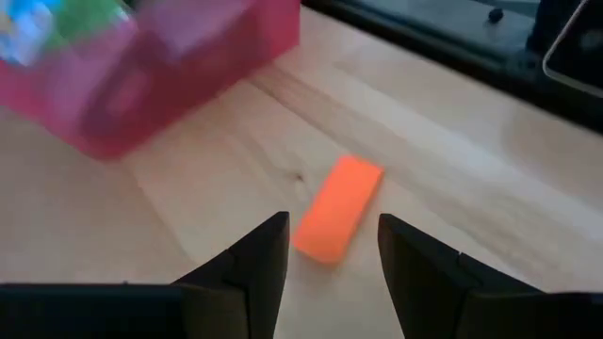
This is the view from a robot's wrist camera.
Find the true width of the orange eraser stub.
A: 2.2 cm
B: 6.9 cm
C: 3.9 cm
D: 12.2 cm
A: 2.2 cm
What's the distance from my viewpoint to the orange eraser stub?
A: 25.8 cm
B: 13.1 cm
B: 13.1 cm
